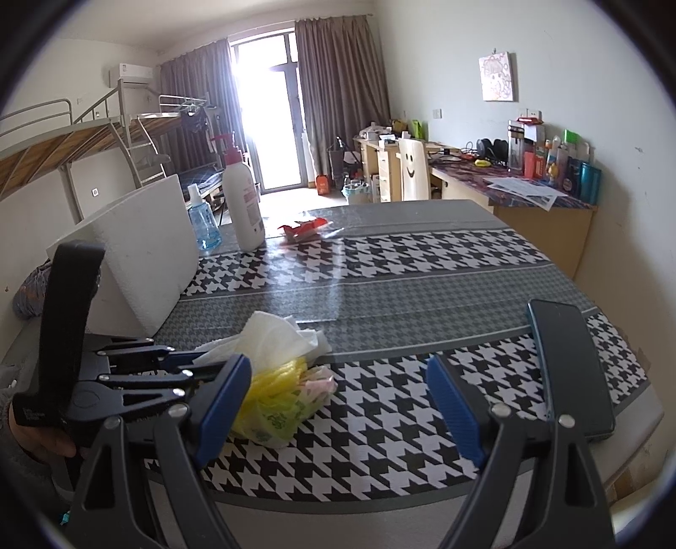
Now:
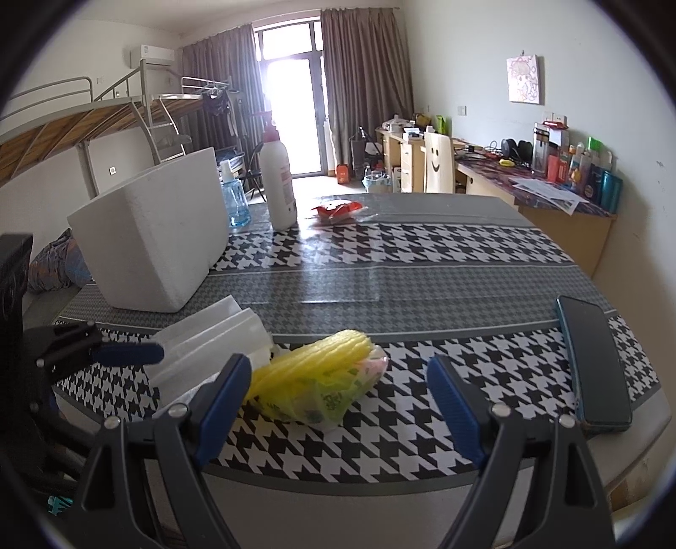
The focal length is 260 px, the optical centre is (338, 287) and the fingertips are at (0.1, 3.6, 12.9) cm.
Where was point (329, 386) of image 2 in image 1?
[272, 407]
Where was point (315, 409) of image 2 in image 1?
[261, 432]
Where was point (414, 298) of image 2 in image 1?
[373, 314]
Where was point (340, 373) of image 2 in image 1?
[284, 394]
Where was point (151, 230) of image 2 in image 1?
[118, 263]
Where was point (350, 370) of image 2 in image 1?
[294, 391]
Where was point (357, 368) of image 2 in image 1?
[300, 389]
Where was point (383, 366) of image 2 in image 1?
[328, 386]
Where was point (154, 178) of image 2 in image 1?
[118, 211]
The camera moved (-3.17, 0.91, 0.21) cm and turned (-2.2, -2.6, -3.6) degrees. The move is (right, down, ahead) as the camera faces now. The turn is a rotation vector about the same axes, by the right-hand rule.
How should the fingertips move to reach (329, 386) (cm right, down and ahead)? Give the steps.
Match in image 1: (272, 407)
Lens distortion: too large to triangulate
Depth by eye ≈ 14.0 cm
Right of the camera ≈ -0.5 cm
Down from the camera ≈ 5.6 cm
Offset = (right, down, depth) - fingertips = (-0.5, 5.6, 14.0) - (0.1, 3.6, 12.9) = (-0.6, 2.0, 1.1) cm
Would closing now pinch that exact spot? no
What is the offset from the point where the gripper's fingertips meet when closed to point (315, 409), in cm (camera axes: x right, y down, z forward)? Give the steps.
Match in image 1: (261, 432)
Lens distortion: too large to triangulate
Depth by eye ≈ 13.9 cm
Right of the camera ≈ -1.3 cm
Down from the camera ≈ 7.1 cm
Offset = (right, down, depth) - fingertips = (-1.3, 7.1, 13.9) - (0.1, 3.6, 12.9) = (-1.4, 3.5, 1.0) cm
Would closing now pinch that exact spot? no
